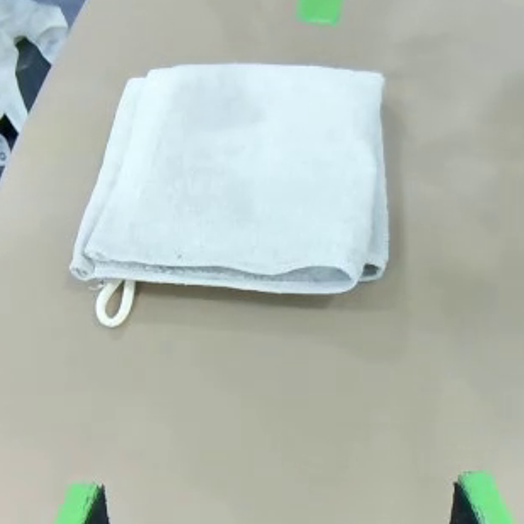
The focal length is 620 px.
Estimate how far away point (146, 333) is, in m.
0.345
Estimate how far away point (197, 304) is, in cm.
35.3
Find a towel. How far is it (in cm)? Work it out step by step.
Pixel: (239, 173)
Edges: (91, 197), (386, 187)
Size in the image = sqrt((386 - 91)^2 + (197 - 187)^2) = 295 px
Real size: about 18.9 cm
Distance = focal length * real size / size in the image = 620 * 18.9 / 295 = 39.7 cm
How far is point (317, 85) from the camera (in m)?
0.408
